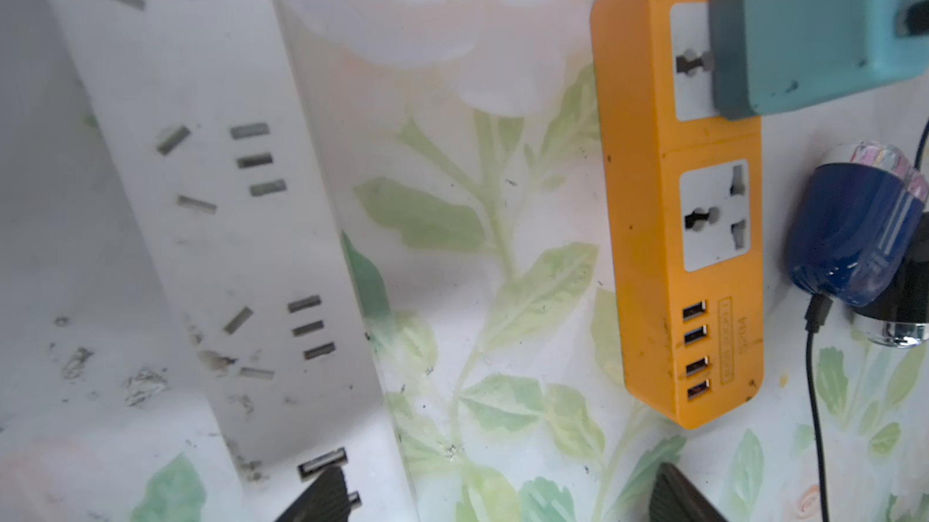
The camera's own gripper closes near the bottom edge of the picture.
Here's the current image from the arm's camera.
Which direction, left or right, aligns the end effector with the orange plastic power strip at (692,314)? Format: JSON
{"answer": "right"}
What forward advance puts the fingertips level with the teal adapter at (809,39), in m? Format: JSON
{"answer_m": 0.058}
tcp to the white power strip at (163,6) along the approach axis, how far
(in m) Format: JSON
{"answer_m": 0.036}
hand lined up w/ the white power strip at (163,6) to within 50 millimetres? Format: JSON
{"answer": false}
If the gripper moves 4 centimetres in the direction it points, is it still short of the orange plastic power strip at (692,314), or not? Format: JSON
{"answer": true}
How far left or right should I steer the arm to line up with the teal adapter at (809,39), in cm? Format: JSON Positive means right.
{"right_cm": 8.3}
